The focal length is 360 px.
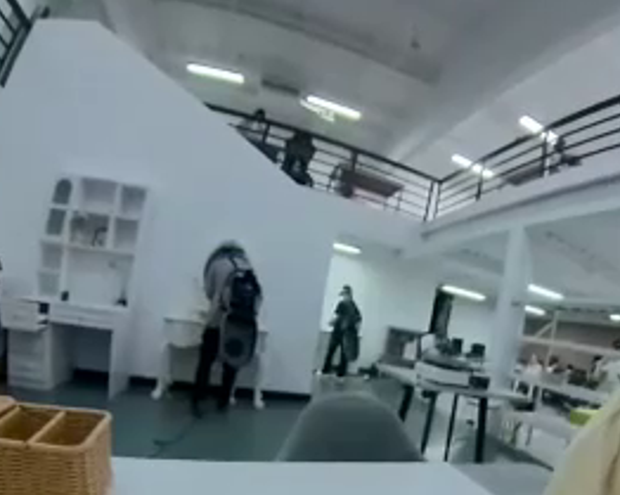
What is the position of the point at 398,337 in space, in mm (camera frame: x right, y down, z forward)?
(1687, 1715, 6739)

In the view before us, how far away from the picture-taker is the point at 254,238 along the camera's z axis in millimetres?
3991

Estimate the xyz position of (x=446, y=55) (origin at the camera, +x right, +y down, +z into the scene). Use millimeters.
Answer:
(2156, -3561, 6187)

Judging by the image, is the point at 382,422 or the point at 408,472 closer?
the point at 408,472

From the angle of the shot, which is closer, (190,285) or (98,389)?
(98,389)

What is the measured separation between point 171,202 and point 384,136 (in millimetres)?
6614

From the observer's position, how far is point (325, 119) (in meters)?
8.876

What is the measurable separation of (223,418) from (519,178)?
15.075ft

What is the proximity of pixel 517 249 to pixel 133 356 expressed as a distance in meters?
4.093

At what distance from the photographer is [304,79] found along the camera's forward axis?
809.0 centimetres

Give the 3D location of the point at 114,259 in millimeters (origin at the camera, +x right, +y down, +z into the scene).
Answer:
(-1885, 32, 3581)

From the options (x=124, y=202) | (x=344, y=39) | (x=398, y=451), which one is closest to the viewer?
(x=398, y=451)

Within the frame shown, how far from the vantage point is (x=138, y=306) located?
11.768ft

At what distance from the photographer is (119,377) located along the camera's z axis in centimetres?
320.6

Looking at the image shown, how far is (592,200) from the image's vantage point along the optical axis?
102.90 inches

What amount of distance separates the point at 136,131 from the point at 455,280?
5969mm

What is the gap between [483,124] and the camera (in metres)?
6.914

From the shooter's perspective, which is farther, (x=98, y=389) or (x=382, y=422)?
(x=98, y=389)

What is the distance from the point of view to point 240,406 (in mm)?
3282

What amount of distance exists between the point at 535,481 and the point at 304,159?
6.145 m

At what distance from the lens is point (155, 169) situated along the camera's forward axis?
3.829 metres

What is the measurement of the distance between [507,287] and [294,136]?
14.100 feet

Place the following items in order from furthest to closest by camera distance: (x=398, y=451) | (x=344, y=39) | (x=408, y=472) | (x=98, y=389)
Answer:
(x=344, y=39), (x=98, y=389), (x=398, y=451), (x=408, y=472)
